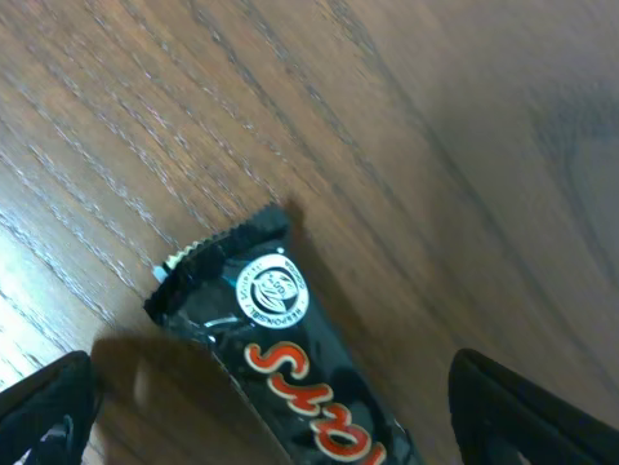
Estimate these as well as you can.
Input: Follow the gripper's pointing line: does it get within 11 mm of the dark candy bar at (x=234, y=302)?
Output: No
